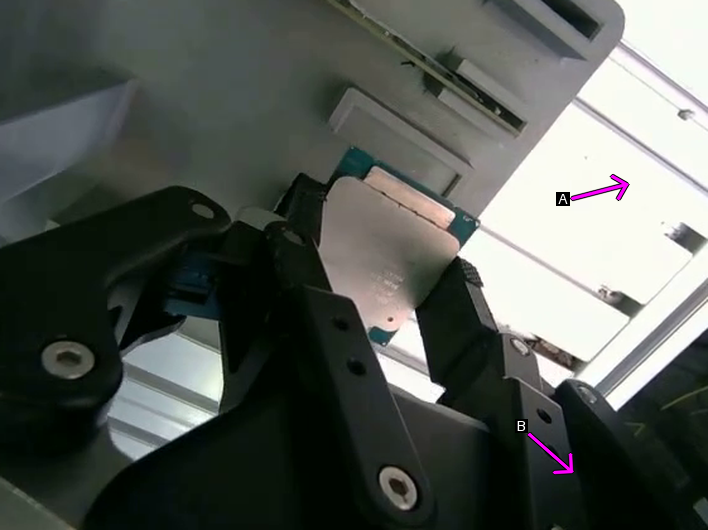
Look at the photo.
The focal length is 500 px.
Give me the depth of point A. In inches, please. 8.4 in
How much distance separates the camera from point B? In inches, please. 3.3 in
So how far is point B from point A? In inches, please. 6.5 in
